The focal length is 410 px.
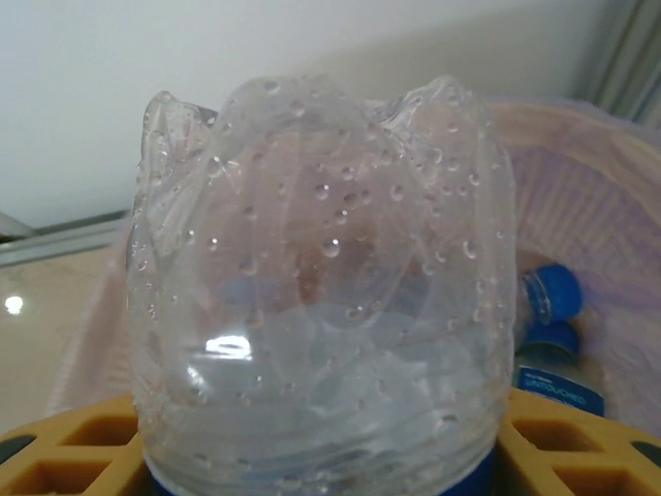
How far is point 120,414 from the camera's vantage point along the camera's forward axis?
72 millimetres

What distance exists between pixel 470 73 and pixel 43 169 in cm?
61.5

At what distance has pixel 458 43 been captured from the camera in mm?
442

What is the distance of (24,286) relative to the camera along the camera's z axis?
616mm

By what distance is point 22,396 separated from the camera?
21.02 inches

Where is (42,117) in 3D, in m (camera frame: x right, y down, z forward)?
(-0.362, -0.162, 0.511)

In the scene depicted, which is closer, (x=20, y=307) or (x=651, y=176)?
(x=651, y=176)

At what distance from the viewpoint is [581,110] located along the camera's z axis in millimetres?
162

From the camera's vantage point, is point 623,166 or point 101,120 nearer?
point 623,166

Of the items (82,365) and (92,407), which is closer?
(92,407)

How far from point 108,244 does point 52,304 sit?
115 mm

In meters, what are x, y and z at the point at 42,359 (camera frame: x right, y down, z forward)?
(-0.390, 0.155, 0.551)

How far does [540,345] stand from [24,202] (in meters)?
0.788

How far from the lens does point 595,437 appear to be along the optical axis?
0.064 metres

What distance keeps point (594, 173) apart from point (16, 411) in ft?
2.218

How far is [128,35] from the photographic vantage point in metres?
0.416

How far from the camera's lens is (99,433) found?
7.1cm

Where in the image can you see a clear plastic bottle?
(320, 279)
